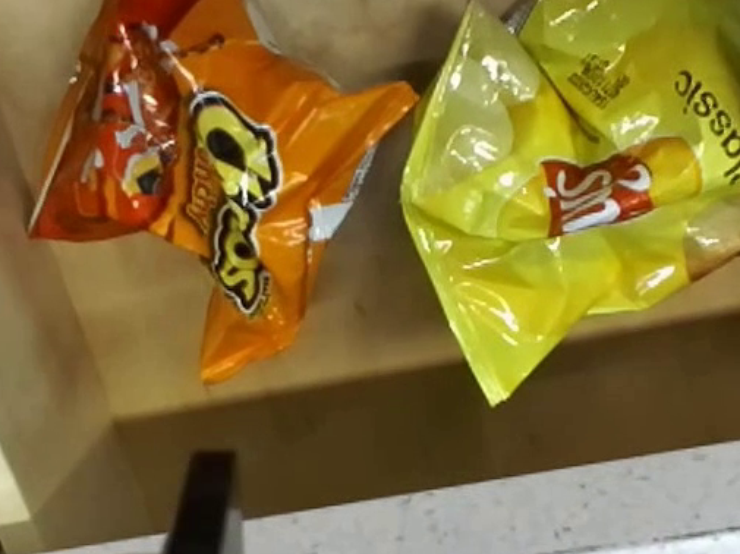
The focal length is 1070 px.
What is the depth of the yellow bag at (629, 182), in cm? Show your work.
Real size: about 9.6 cm
Endpoints: (536, 5), (684, 285)
Size in the image = sqrt((684 - 536)^2 + (285 - 5)^2) = 317 px
Depth = focal length * real size / size in the image = 1070 * 9.6 / 317 = 32.4 cm
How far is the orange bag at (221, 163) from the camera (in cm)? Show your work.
Real size: about 9.6 cm
Endpoints: (83, 49), (323, 248)
Size in the image = sqrt((323 - 83)^2 + (248 - 49)^2) = 312 px
Depth = focal length * real size / size in the image = 1070 * 9.6 / 312 = 32.9 cm
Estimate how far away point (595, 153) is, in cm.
31.0
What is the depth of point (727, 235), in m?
0.321
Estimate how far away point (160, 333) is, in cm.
39.6
